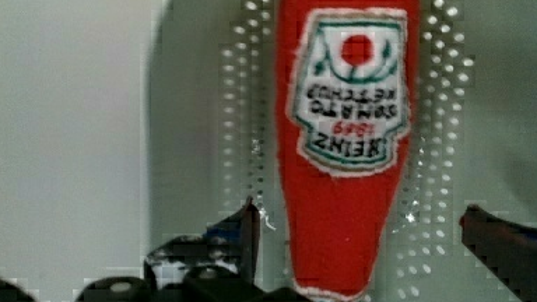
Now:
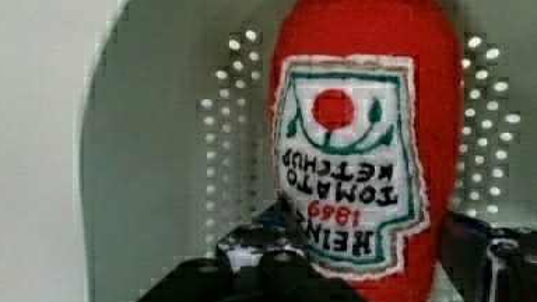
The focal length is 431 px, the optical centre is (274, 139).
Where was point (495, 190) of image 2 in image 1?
[441, 234]
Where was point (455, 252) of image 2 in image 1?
on the gripper
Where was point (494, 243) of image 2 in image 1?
on the gripper
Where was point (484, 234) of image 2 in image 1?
on the gripper
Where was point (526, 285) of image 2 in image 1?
on the gripper
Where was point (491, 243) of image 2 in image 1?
on the gripper
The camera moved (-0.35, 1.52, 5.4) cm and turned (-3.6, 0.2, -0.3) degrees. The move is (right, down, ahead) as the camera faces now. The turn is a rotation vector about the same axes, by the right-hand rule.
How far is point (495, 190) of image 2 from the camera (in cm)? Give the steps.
Match in image 1: (441, 234)
Lens distortion: small
Without the rotation = (441, 234) rotated by (3.6, -0.2, 0.3) degrees = (437, 207)
Shift in x = 437 - 495 = -58 px
Pixels from centre = 437 - 274 = 163 px
Depth = (focal length · move right - pixels from centre · move ahead) / shift = (431 · (-0.35) - 163 · 5.4) / (-58) = (-150.85 - 880.2) / (-58) = -1031.05 / (-58) = 17.8 cm
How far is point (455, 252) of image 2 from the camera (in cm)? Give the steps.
Match in image 1: it moves with the camera, so can't triangulate
Depth ≈ 14.3 cm
